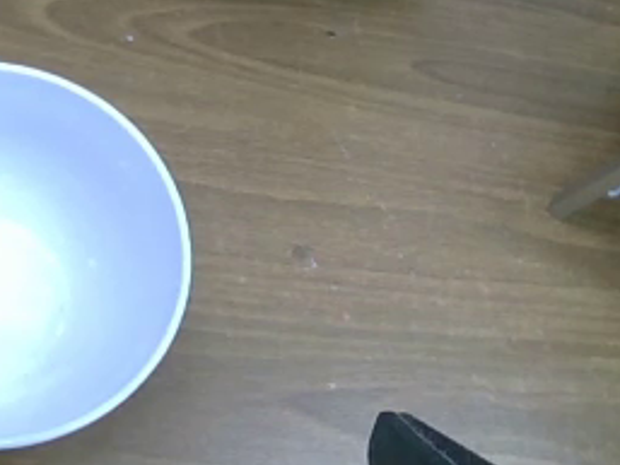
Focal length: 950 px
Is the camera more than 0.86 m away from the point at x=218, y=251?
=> nope
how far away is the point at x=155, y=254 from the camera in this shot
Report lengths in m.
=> 0.280
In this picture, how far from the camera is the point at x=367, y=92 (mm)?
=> 399
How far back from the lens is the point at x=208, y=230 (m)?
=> 0.351
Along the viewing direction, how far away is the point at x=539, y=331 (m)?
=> 0.387
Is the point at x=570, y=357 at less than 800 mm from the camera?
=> yep
